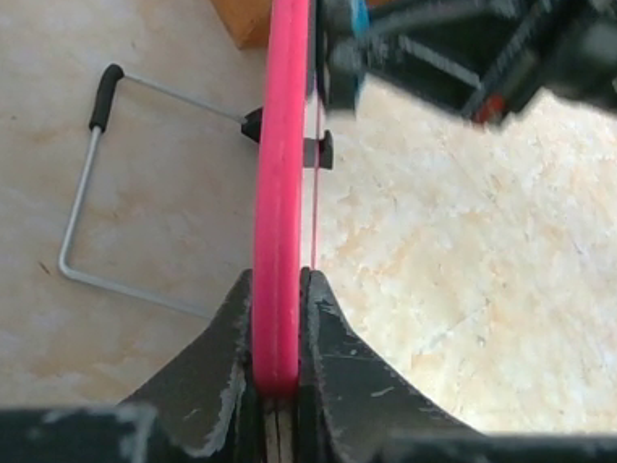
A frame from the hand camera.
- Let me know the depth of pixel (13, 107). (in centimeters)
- 38.0 centimeters.
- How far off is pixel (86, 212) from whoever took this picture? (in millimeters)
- 377 millimeters.
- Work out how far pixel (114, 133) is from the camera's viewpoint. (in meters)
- 0.416 meters.
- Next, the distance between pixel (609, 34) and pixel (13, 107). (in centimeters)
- 31.5 centimeters.
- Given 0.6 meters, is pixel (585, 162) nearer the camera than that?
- Nope.
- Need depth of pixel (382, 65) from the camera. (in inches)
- 13.8 inches.
